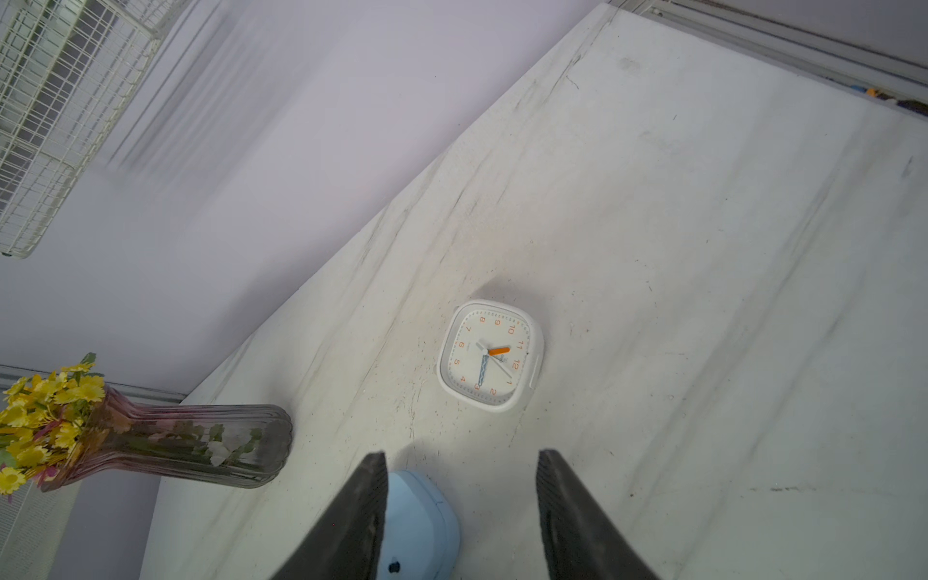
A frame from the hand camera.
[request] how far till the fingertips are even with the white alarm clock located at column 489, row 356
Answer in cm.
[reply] around 18.1 centimetres
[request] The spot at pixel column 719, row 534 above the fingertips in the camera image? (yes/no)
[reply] no
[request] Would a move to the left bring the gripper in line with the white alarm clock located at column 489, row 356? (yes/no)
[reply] no
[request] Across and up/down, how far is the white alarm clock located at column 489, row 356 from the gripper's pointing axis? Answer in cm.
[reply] right 2.8 centimetres, down 10.5 centimetres
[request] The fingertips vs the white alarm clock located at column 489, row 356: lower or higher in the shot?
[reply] lower
